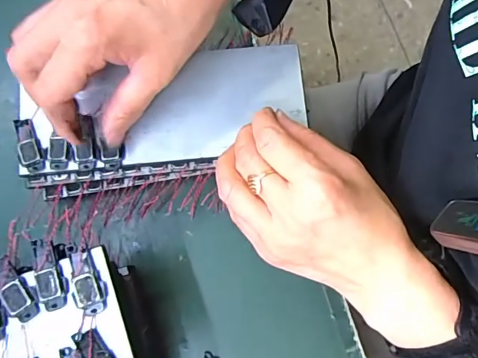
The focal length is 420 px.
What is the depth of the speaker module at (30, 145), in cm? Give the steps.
Edges: (21, 119), (33, 171)
Real span ≈ 3.6 cm
Apparent span = √((33 − 21)² + (171 − 119)²) = 53 px
Distance from the camera = focal length × real span / apparent span = 420 × 3.6 / 53 = 28.5 cm
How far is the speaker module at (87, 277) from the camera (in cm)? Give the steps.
Edges: (81, 248), (92, 315)
Real span ≈ 3.8 cm
Apparent span = √((92 − 81)² + (315 − 248)²) = 68 px
Distance from the camera = focal length × real span / apparent span = 420 × 3.8 / 68 = 23.5 cm
